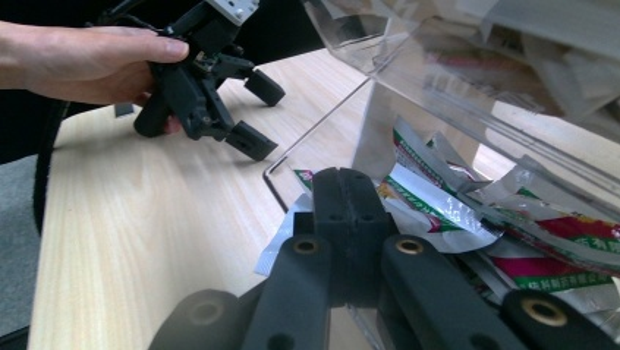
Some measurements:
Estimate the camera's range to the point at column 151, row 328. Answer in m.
Close to 0.182 m.

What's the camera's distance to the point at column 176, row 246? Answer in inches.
The camera is 8.8 in from the point at column 176, row 246.

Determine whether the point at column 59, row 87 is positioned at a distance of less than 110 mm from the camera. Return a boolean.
False

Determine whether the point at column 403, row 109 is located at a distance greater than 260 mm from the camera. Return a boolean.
False

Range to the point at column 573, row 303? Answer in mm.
125 mm or so.

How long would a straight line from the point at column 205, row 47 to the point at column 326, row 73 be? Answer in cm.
My estimate is 18.8 cm.

